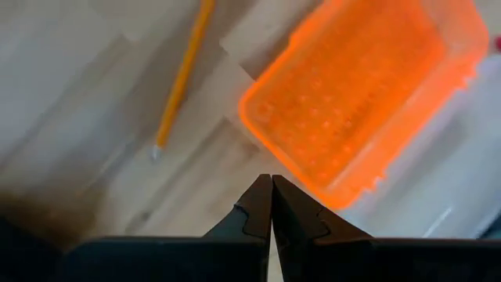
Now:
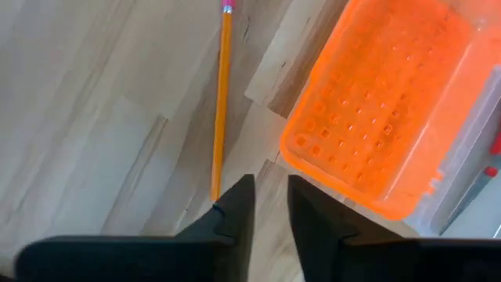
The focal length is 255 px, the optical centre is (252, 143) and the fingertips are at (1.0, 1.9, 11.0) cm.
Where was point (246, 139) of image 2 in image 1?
[208, 90]
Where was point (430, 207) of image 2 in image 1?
[368, 202]
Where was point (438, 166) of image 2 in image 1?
[385, 166]
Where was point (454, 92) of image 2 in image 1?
[416, 104]
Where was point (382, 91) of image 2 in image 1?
[353, 84]
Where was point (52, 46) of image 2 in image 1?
out of view
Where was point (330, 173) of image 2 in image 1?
[285, 151]
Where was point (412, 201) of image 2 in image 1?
[353, 195]
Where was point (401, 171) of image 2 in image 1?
[351, 165]
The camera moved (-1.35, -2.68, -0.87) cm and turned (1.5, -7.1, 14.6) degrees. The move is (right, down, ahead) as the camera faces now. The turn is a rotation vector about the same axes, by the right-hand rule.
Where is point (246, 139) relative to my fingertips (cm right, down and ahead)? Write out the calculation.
In image 1: (208, 90)
Lens distortion: small
Without the rotation = (208, 90) rotated by (-1.5, 7.1, -14.6) degrees = (229, 106)
Shift in y = 106 − 139 = -33 px
Pixels from centre = 106 − 143 = -37 px
Depth = (focal length × move down − pixels from centre × move ahead) ÷ shift = (255 × (-2.68) − (-37) × (-0.87)) ÷ (-33) = (-683.4 − 32.19) ÷ (-33) = -715.59 ÷ (-33) = 21.7 cm
Right of the camera = (x − centre x) × depth ÷ focal length = (246 − 252) × 21.7 ÷ 255 = -0.5 cm
Down from the camera = (y − centre y) × depth ÷ focal length = (139 − 143) × 21.7 ÷ 255 = -0.3 cm
Offset = (right, down, depth) − fingertips = (-0.5, -0.3, 21.7) − (1.0, 1.9, 11.0) = (-1.5, -2.2, 10.7) cm
Would closing now pinch that exact spot? no
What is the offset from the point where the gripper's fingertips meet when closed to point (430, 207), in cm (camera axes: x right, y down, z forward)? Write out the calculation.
In image 1: (368, 202)
Lens distortion: small
Without the rotation = (368, 202) rotated by (-1.5, 7.1, -14.6) degrees = (422, 176)
Shift in y = 176 − 207 = -31 px
Pixels from centre = 176 − 143 = 33 px
Depth = (focal length × move down − pixels from centre × move ahead) ÷ shift = (255 × (-2.68) − 33 × (-0.87)) ÷ (-31) = (-683.4 − (-28.71)) ÷ (-31) = -654.69 ÷ (-31) = 21.1 cm
Right of the camera ≈ 14.9 cm
Down from the camera ≈ 5.4 cm
Offset = (right, down, depth) − fingertips = (14.9, 5.4, 21.1) − (1.0, 1.9, 11.0) = (13.9, 3.5, 10.1) cm
Would closing now pinch that exact spot? no
